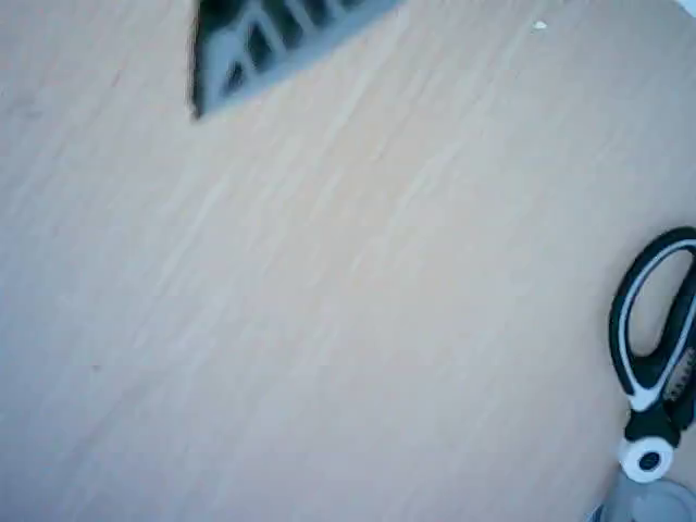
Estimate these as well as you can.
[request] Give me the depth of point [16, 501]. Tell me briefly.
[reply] Point [16, 501] has a depth from the camera of 32.4 cm.
